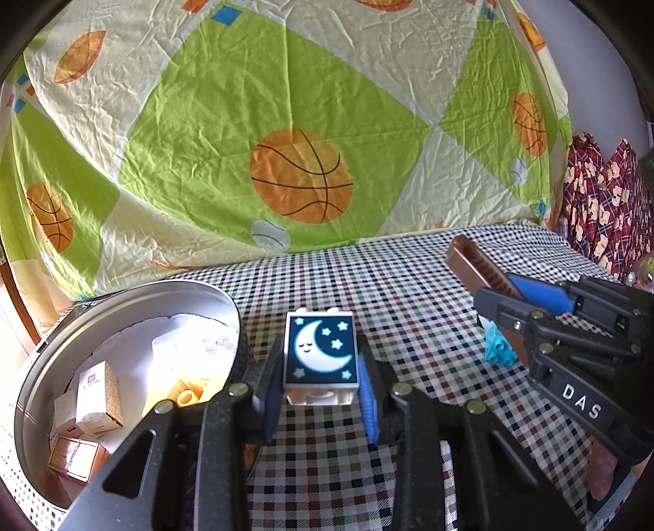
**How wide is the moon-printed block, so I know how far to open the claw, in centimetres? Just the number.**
3.0

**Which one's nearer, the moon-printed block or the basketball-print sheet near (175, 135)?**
moon-printed block

